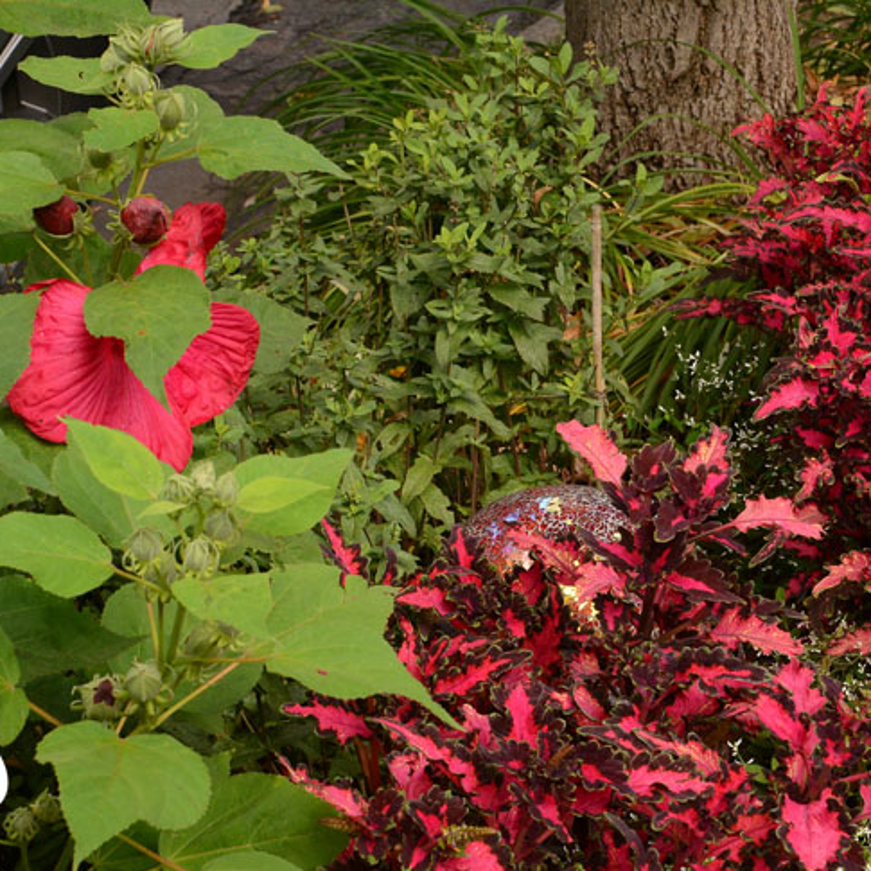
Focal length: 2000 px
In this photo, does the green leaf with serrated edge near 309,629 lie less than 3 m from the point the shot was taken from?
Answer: Yes
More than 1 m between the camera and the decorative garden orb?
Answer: Yes
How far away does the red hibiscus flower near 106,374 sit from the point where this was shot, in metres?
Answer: ~1.42 m
